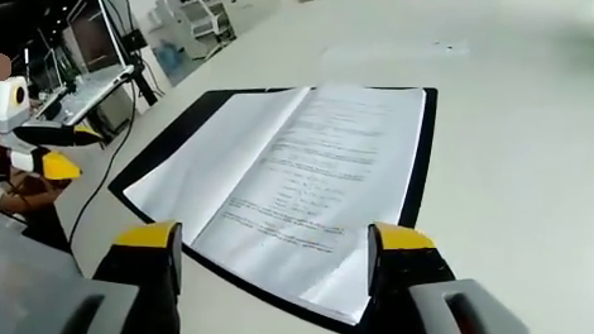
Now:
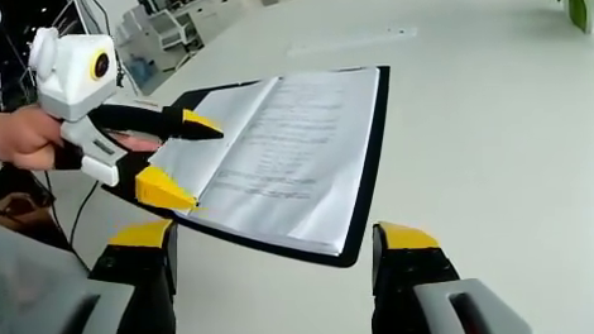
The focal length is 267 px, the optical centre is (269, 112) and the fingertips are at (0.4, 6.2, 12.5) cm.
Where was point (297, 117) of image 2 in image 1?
[328, 142]
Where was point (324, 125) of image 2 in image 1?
[359, 157]
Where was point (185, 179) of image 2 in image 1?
[193, 200]
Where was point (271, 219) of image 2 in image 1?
[284, 271]
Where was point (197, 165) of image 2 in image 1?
[208, 185]
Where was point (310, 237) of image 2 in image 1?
[325, 302]
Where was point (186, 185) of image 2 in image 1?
[193, 208]
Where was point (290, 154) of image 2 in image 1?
[315, 190]
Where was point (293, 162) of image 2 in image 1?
[318, 201]
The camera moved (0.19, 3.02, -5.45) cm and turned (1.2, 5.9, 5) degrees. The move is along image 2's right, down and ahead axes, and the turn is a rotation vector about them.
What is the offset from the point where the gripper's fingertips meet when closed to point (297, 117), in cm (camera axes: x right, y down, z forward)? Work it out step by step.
Same point in image 1: (328, 142)
Lens distortion: small
Without the rotation = (328, 142) rotated by (-1.2, -5.9, -5) degrees = (302, 143)
Parallax in y = 143 − 117 = 26 px
Pixels from centre = 143 − 112 = 31 px
Depth = (focal length × move down − pixels from centre × move ahead) ÷ parallax = (267 × 3.02 − 31 × (-5.45)) ÷ 26 = (806.34 − (-168.95)) ÷ 26 = 975.29 ÷ 26 = 37.5 cm
Right of the camera = (x − centre x) × depth ÷ focal length = (297 − 269) × 37.5 ÷ 267 = 3.9 cm
Down from the camera = (y − centre y) × depth ÷ focal length = (117 − 112) × 37.5 ÷ 267 = 0.7 cm
Offset = (right, down, depth) − fingertips = (3.9, 0.7, 37.5) − (0.4, 6.2, 12.5) = (3.5, -5.5, 25.0) cm
Between the fingers? no
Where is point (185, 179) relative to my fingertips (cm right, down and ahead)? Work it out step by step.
Same point in image 1: (193, 200)
Lens distortion: small
Without the rotation = (193, 200) rotated by (-1.2, -5.9, -5) degrees = (170, 217)
Parallax in y = 217 − 179 = 38 px
Pixels from centre = 217 − 112 = 105 px
Depth = (focal length × move down − pixels from centre × move ahead) ÷ parallax = (267 × 3.02 − 105 × (-5.45)) ÷ 38 = (806.34 − (-572.25)) ÷ 38 = 1378.59 ÷ 38 = 36.3 cm
Right of the camera ≈ -12.1 cm
Down from the camera ≈ 9.6 cm
Offset = (right, down, depth) − fingertips = (-12.1, 9.6, 36.3) − (0.4, 6.2, 12.5) = (-12.5, 3.4, 23.8) cm
Between the fingers? no
